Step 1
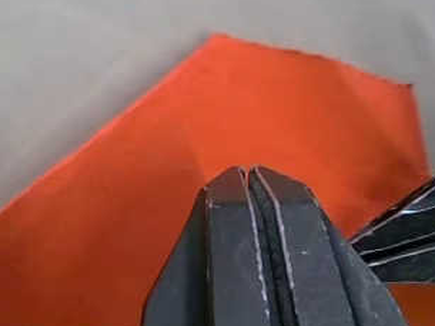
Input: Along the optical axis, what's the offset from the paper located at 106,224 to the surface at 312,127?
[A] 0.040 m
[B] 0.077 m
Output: A
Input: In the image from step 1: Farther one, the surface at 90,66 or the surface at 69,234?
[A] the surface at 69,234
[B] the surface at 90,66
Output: B
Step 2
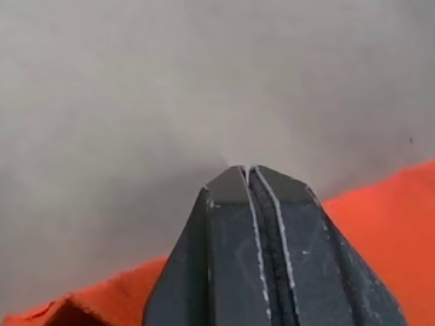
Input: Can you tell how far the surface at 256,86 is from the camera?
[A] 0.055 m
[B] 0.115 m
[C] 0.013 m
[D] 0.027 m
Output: B
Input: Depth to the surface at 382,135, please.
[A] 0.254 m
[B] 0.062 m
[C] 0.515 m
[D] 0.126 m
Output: D
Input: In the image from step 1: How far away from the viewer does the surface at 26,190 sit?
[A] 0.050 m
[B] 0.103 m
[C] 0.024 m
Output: B
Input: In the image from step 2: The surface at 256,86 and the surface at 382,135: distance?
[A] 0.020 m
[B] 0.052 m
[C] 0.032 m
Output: C
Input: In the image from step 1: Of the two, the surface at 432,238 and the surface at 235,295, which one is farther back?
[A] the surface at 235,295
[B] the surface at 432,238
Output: B
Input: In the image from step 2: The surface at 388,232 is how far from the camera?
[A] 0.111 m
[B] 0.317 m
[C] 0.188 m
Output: A
